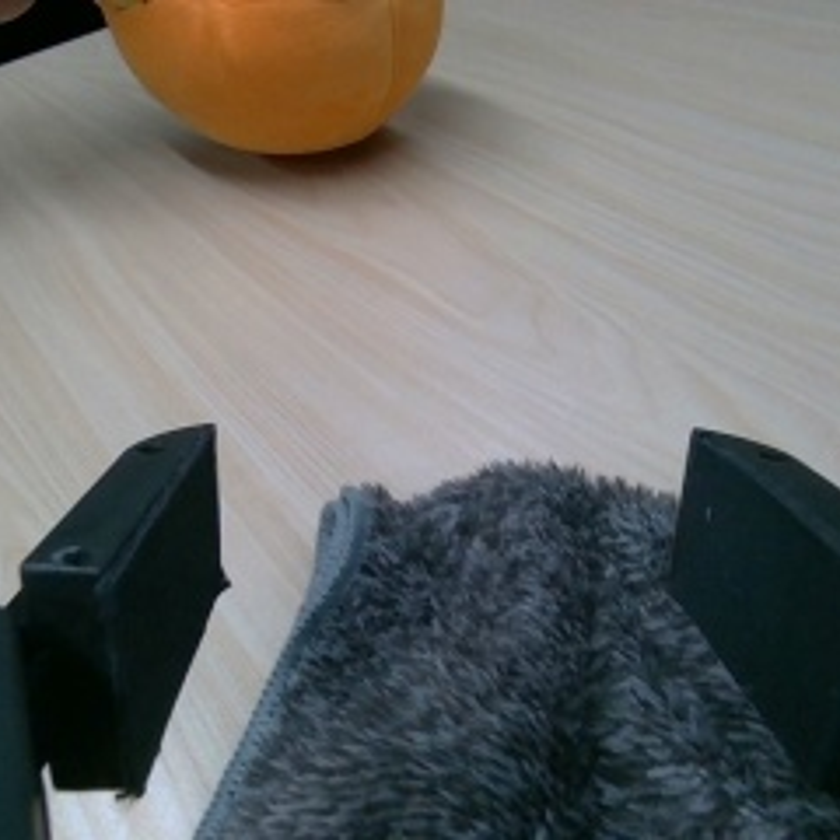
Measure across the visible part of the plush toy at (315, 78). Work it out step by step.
Real size ≈ 11.9 cm
Endpoints: (138, 78), (421, 78)
Size in pixels = 421 - 138 = 283 px
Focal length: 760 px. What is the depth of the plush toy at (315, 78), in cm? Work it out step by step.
Depth = focal length × real size / size in pixels = 760 × 11.9 / 283 = 32.0 cm
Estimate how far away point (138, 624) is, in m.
0.074
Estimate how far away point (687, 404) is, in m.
0.211
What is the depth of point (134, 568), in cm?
7.3
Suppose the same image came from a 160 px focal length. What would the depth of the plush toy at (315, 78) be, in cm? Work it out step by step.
Depth = focal length × real size / size in pixels = 160 × 11.9 / 283 = 6.7 cm
